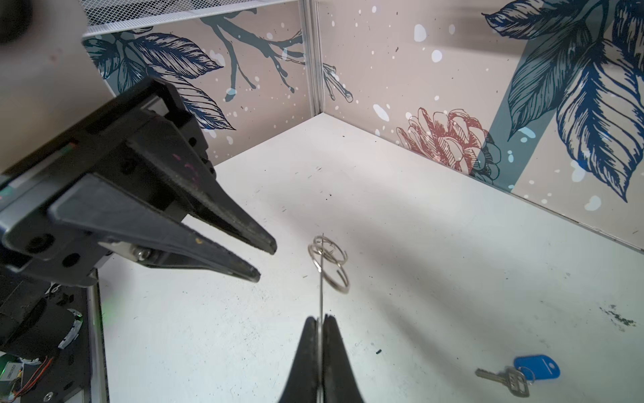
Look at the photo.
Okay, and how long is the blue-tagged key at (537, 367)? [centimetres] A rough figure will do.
5
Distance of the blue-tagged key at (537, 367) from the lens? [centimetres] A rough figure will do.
27
